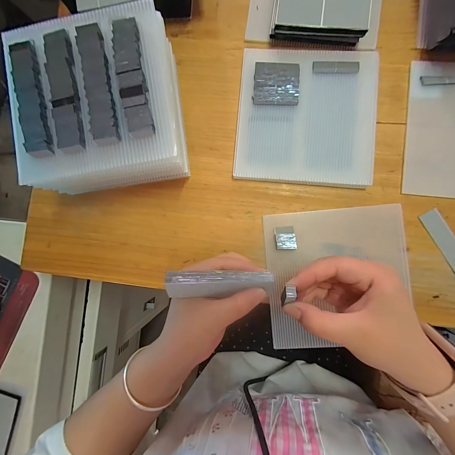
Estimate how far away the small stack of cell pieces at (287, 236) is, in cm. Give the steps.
Opposite edges: (285, 226), (285, 250)
True size ~ 2.8 cm
Size in the image = 250 - 226 = 24 px
Focal length ~ 220 px
Distance from the camera = focal length * true size / size in the image = 220 * 2.8 / 24 = 25.7 cm
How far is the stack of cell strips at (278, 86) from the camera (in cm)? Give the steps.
Opposite edges: (253, 83), (299, 83)
True size ~ 5.5 cm
Size in the image = 299 - 253 = 46 px
Distance from the camera = focal length * true size / size in the image = 220 * 5.5 / 46 = 26.3 cm
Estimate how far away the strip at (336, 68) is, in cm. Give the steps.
Opposite edges: (312, 67), (359, 67)
True size ~ 5.6 cm
Size in the image = 359 - 312 = 47 px
Distance from the camera = focal length * true size / size in the image = 220 * 5.6 / 47 = 26.2 cm
